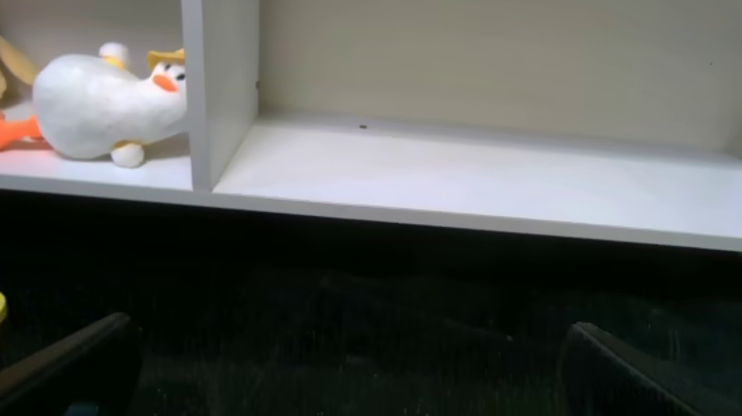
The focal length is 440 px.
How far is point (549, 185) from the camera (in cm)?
37.2
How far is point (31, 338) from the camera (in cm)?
29.6
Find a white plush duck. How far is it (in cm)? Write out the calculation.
Position in the image: (107, 112)
Opposite edges: (70, 156), (80, 56)
Span in pixels = √((80 − 70)² + (156 − 56)²) = 100 px
True span ≈ 7.1 cm
Distance from the camera = focal length × true span / span in pixels = 440 × 7.1 / 100 = 31.2 cm
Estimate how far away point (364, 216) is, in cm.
31.7
